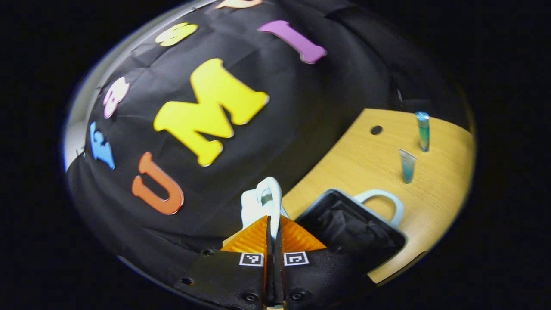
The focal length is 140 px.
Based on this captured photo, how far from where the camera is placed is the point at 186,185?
452 mm

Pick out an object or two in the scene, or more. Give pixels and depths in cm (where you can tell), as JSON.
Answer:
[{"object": "wooden table", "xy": [357, 159], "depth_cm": 41.4}, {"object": "suitcase lid", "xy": [263, 201]}, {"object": "small pale-blue suitcase", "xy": [316, 206]}, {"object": "curved handle", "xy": [384, 199], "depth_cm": 24.7}]

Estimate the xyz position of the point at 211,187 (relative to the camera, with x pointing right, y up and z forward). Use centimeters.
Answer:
(-25.0, -13.8, 48.2)

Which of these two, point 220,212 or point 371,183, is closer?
point 371,183

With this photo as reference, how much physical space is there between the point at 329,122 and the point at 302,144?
161 millimetres

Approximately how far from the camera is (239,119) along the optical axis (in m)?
0.420

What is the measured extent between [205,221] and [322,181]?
0.574 meters

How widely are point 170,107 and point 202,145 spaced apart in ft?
0.650

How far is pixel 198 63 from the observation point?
0.302m

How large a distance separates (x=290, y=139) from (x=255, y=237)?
455mm

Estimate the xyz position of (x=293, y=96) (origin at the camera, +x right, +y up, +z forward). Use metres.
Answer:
(0.070, 0.254, 0.459)

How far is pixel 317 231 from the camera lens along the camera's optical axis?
30.6cm

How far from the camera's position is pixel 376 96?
0.525 m

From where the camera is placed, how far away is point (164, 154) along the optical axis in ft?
1.290

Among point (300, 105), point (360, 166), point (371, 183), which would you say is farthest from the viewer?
point (300, 105)

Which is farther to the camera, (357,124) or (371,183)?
(357,124)

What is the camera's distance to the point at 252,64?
14.40 inches

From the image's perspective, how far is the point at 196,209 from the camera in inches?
19.53
